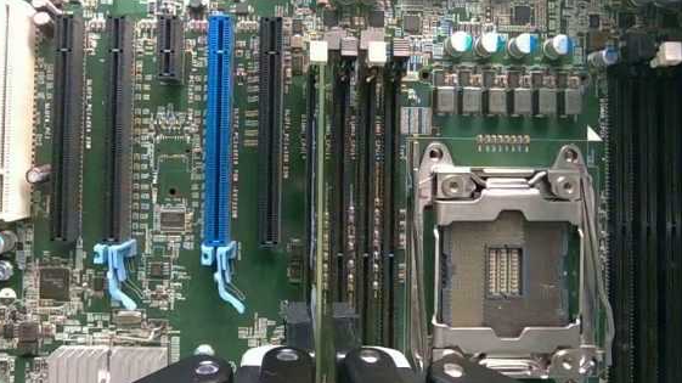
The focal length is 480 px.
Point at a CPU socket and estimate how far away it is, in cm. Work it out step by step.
Pixel: (508, 255)
Edge pixels: (411, 270), (593, 270)
Size in pixels = 593 - 411 = 182 px
Real size ≈ 7.5 cm
Depth = focal length · real size / size in pixels = 480 · 7.5 / 182 = 19.8 cm
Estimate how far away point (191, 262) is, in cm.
19.4
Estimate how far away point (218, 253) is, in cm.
17.9
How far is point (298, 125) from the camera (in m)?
0.20
